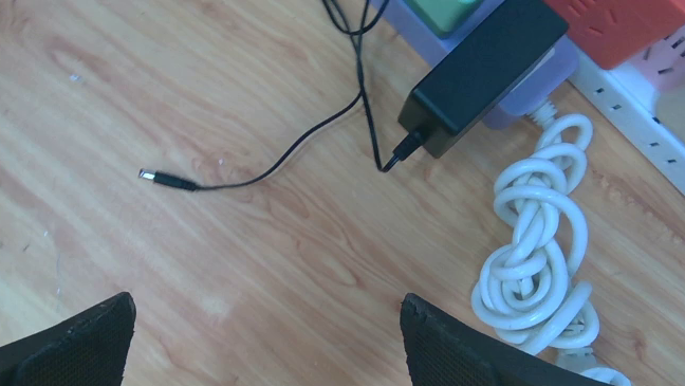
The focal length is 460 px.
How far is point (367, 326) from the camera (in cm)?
28.5
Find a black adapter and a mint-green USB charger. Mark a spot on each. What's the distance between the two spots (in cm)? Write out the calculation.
Black adapter: pixel (483, 68), depth ≈ 20.5 cm
Mint-green USB charger: pixel (445, 18), depth ≈ 22.6 cm
Difference across the image ≈ 3.5 cm
Depth difference = 22.6 - 20.5 = 2.1 cm
Total distance = √(difference across the image² + depth difference²) = √(3.5² + 2.1²) = 4.1 cm
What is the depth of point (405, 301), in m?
0.145
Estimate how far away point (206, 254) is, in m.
0.295
